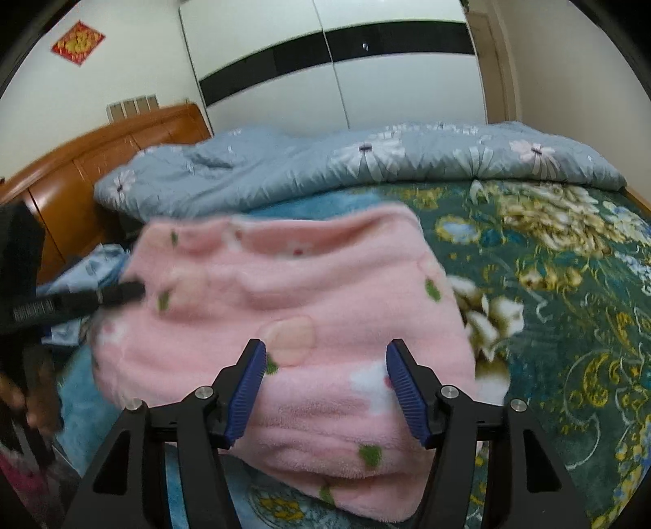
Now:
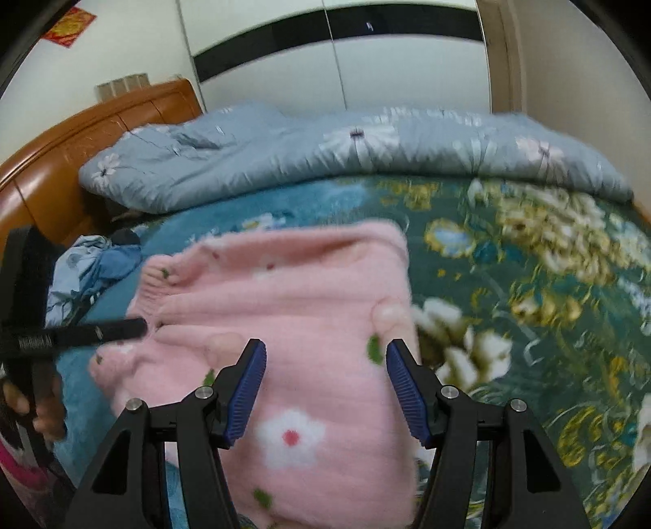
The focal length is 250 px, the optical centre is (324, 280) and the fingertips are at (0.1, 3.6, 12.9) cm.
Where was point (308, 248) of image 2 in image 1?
[333, 232]
